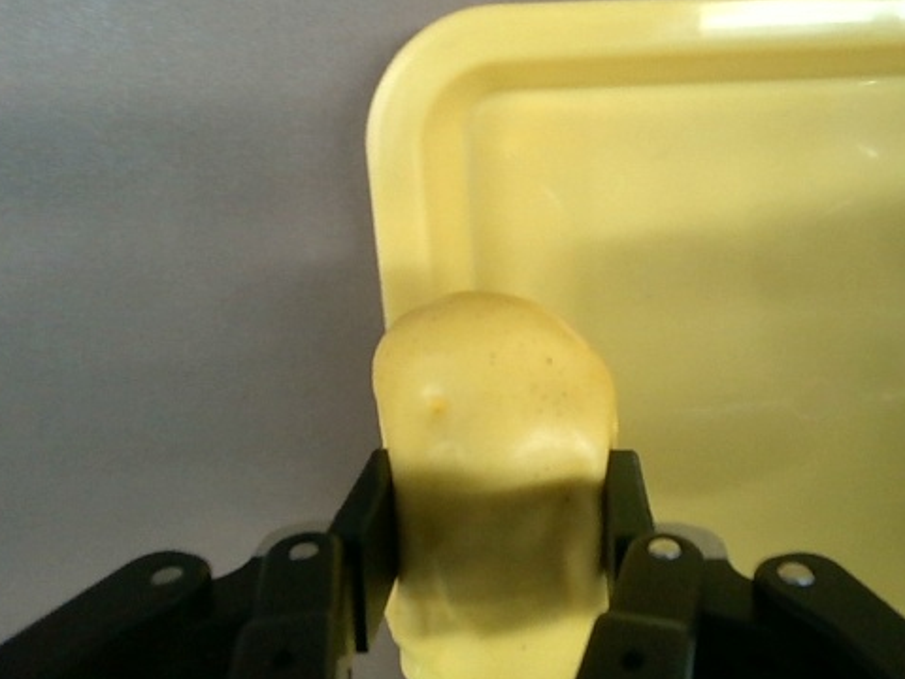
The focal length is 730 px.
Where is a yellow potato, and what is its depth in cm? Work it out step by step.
Pixel: (496, 402)
Endpoints: (396, 491), (598, 491)
Apparent size = 598 - 396 = 202 px
Physical size ≈ 3.9 cm
Distance from the camera = focal length × physical size / apparent size = 730 × 3.9 / 202 = 14.1 cm
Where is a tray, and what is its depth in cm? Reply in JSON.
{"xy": [839, 227], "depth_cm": 23.4}
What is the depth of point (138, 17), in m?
0.21
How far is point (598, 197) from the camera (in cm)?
22.8
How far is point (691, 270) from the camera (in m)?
0.23
